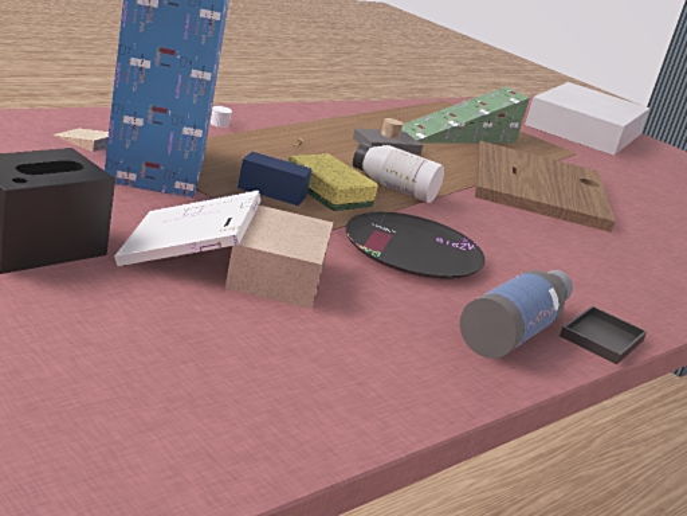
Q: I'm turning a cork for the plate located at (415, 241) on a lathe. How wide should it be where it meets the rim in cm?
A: Approx. 13.8 cm.
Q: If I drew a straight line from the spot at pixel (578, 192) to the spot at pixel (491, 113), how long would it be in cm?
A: Approx. 21.0 cm.
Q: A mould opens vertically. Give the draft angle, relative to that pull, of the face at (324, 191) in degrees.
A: Approx. 1°.
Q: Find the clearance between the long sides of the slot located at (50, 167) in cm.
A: Approx. 2.2 cm.
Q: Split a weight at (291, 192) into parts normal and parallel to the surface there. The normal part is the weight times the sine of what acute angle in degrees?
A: Approx. 0°.
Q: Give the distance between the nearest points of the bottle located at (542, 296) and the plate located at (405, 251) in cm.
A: Approx. 5.3 cm.
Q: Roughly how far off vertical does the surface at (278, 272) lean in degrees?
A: Approx. 0°.
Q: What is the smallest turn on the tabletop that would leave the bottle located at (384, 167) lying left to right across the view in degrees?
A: Approx. 28°.
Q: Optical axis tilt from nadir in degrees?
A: Approx. 66°.
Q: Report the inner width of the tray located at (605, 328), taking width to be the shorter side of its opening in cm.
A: Approx. 5.0 cm.
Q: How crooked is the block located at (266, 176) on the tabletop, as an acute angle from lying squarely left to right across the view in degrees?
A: Approx. 14°.
